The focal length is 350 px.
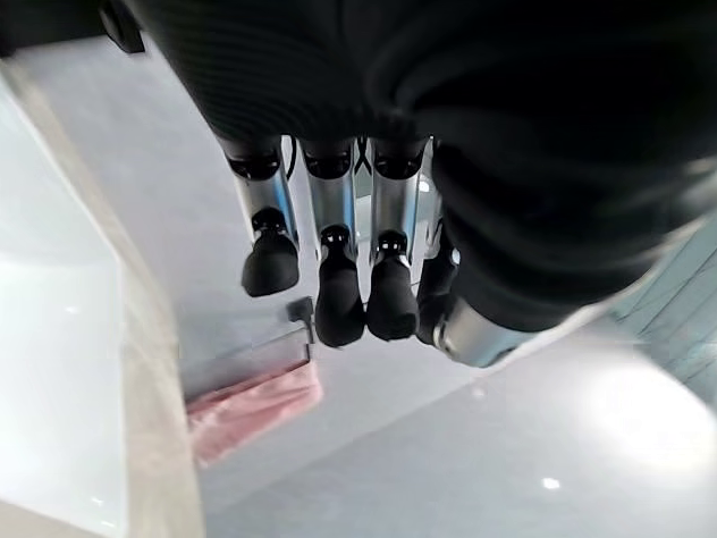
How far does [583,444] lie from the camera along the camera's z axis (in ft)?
3.832

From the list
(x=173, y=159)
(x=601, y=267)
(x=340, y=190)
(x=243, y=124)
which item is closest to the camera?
(x=601, y=267)

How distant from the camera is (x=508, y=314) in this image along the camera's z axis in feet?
0.277

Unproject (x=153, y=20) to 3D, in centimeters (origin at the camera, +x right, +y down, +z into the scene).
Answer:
(-3.6, -4.3, 6.5)

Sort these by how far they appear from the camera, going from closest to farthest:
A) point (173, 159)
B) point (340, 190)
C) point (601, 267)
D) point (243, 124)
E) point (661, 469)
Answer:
point (601, 267), point (243, 124), point (340, 190), point (173, 159), point (661, 469)

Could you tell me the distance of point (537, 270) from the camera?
6.8cm

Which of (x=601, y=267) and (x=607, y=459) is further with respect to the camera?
(x=607, y=459)

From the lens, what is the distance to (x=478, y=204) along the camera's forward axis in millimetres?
67

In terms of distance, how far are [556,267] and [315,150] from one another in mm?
96

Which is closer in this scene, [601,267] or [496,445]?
[601,267]

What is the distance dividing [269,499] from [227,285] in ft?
2.853

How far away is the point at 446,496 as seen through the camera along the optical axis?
111.1cm

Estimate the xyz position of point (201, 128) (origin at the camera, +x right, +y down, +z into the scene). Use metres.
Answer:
(-0.226, -0.201, 0.529)

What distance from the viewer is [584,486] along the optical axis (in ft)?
3.523

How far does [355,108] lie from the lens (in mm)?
73

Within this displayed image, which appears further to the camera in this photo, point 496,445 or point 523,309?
point 496,445

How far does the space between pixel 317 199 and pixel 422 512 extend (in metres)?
1.263

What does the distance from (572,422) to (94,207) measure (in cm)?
149.0

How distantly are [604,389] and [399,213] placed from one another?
156.4cm

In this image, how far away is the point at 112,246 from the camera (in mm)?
555

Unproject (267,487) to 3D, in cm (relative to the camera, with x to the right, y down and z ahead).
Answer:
(-31.7, 75.9, 119.7)

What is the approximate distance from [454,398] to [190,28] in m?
1.455

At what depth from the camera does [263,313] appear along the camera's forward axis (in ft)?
2.748
